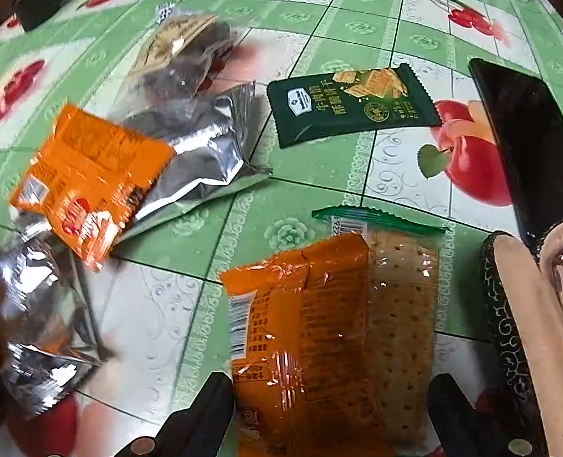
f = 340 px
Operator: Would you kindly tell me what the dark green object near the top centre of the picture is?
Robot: It is a small, flat dark green packet with a picture of golden food on it.
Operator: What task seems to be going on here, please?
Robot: Picking up or sorting snack packets.
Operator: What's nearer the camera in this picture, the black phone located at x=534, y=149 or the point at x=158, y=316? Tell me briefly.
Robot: That would be the point at x=158, y=316.
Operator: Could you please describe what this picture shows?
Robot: Several orange, silver, green and clear packets lie on a green and white checked tablecloth with a red fruit pattern, with a dark, flat object at the upper right and black gripper fingers at the bottom.
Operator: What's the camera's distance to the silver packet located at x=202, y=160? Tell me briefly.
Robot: About 15.0cm from the camera.
